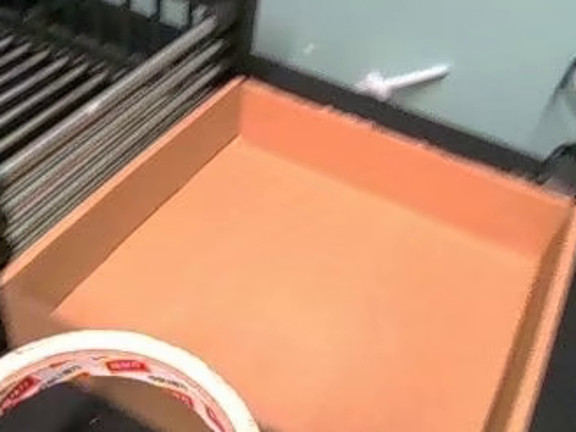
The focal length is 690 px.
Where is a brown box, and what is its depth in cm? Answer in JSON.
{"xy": [364, 278], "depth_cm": 34.6}
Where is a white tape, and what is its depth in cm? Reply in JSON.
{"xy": [67, 357], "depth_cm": 19.4}
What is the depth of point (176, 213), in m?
0.37
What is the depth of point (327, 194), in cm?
39.5
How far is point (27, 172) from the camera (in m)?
0.28
